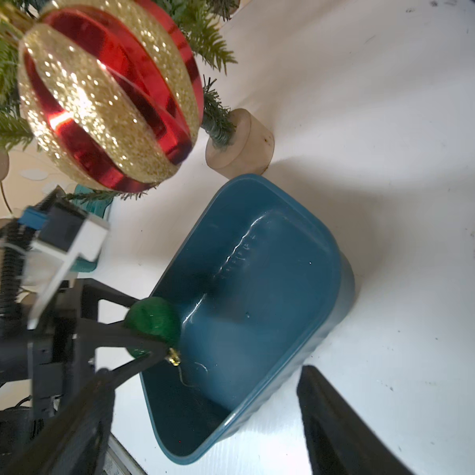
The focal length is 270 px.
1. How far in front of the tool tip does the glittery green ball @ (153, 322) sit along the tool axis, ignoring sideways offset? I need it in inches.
5.5 inches
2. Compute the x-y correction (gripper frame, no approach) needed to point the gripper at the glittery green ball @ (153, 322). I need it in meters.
0.048 meters left, 0.108 meters down
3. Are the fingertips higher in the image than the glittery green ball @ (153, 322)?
no
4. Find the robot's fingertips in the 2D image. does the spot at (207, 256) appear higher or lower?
higher
